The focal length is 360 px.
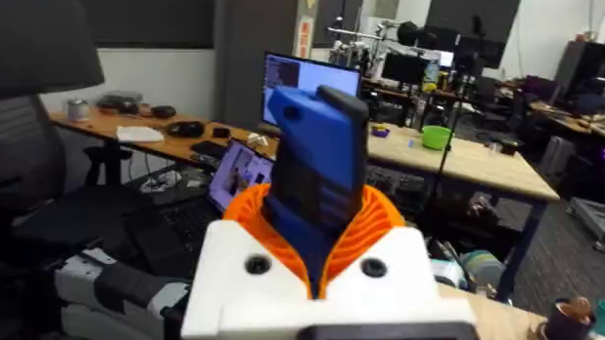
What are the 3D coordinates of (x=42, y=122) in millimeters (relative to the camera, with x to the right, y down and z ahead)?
(-1207, -222, 1651)

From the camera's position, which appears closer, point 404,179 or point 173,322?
point 173,322

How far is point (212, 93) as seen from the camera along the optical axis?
322.3 cm

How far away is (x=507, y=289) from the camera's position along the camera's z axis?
2.238m

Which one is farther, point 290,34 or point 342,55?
point 342,55

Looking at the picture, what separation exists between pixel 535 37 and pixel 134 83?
609.1cm

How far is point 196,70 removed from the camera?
2.932 metres

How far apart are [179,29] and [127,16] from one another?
1.591ft

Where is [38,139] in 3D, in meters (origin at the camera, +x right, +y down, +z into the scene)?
(-1.197, -0.137, 1.613)

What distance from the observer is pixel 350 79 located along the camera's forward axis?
143.2cm

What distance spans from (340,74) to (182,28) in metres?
1.700

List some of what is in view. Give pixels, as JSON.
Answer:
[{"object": "blue screwdriver", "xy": [319, 170]}]

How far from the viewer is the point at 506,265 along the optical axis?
220.8 centimetres

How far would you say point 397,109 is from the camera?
4913 millimetres

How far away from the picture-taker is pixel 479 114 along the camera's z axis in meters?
5.707

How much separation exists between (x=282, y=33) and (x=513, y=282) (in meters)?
2.482

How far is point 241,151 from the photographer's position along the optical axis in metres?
1.012

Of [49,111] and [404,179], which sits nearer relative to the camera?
[49,111]
